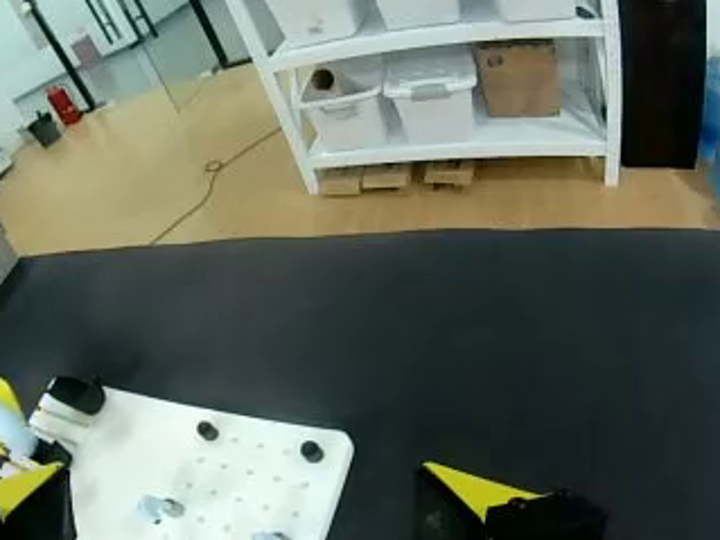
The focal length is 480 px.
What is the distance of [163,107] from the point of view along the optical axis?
125.36 inches

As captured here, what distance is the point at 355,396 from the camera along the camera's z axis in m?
0.312

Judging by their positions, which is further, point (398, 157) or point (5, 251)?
point (398, 157)

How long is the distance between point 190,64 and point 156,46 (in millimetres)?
322

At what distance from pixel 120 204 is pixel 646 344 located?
2.495m

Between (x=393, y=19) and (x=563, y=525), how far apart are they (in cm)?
149.4

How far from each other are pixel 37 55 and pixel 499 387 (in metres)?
4.720

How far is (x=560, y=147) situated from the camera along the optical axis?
149.6 cm

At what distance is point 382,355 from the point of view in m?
0.331

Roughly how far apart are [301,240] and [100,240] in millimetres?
2030

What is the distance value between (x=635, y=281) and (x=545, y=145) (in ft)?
4.355

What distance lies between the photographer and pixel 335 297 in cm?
38.2

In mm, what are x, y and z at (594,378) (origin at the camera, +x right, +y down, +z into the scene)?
(155, 65, 278)

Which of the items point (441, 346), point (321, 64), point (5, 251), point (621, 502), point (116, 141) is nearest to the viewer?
point (621, 502)

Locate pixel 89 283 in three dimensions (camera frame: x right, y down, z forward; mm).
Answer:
(-311, 12, 489)

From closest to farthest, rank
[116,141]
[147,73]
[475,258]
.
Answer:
1. [475,258]
2. [116,141]
3. [147,73]

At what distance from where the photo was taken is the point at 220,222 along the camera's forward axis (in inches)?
75.38

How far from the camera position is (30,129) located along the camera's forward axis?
3.418 metres

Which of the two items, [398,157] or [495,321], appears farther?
[398,157]

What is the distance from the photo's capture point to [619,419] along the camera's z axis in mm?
254

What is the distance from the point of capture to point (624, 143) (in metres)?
1.495

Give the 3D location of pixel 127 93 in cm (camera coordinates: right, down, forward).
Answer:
(-199.7, -163.3, 371.1)

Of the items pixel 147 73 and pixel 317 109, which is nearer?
pixel 317 109
